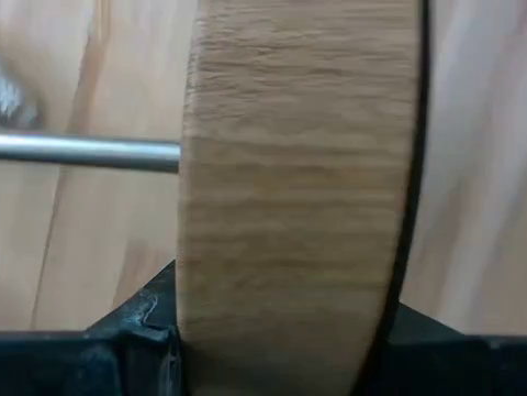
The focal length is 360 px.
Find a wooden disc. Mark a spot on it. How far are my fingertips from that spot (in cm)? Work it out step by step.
Where the fingertips would meet: pixel (254, 264), depth ≈ 11.0 cm
Wooden disc: pixel (304, 116), depth ≈ 5.6 cm
Ahead = object depth - fingertip depth = 5.6 - 11.0 = -5.4 cm
Right of the fingertips ≈ 0.3 cm
Down from the fingertips ≈ -3.2 cm
Straight-line distance = sqrt(ahead^2 + right^2 + down^2) = sqrt((-5.4)^2 + 0.3^2 + (-3.2)^2) = 6.3 cm
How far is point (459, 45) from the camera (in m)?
0.168
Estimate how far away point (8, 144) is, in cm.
13.1
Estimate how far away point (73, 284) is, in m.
0.212
